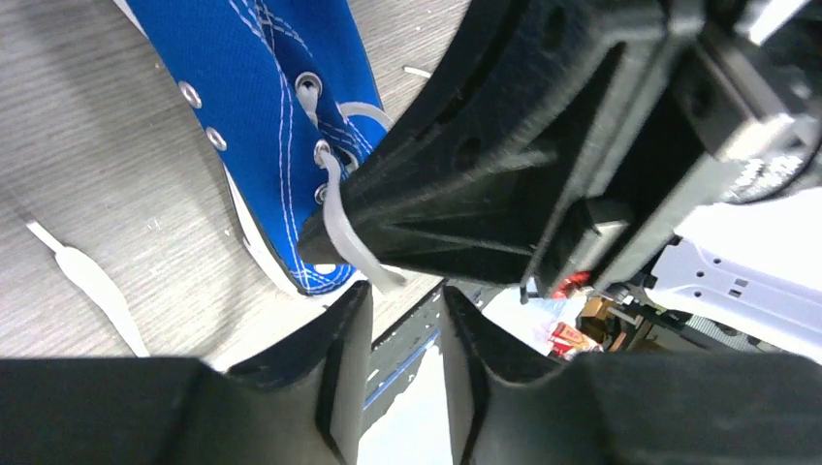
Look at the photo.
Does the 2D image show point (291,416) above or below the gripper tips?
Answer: below
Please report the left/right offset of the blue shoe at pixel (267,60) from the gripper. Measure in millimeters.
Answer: left 36 mm
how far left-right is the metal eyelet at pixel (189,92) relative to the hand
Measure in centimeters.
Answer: left 6.1 cm
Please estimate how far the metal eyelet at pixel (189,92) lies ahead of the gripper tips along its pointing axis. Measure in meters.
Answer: ~0.028 m
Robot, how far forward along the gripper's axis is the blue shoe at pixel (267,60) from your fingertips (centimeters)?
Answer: ~2.7 cm
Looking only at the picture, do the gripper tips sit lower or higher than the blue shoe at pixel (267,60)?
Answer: lower
